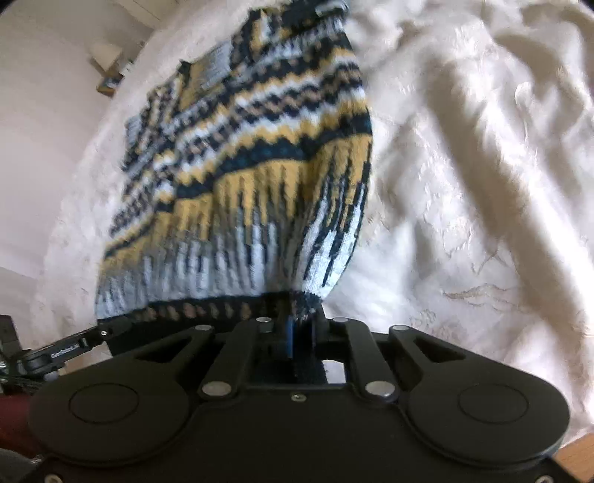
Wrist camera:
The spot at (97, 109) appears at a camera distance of 1273 mm.
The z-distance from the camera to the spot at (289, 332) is 97 mm.
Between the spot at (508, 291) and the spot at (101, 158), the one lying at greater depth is the spot at (101, 158).
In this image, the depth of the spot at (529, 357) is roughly 88 mm.
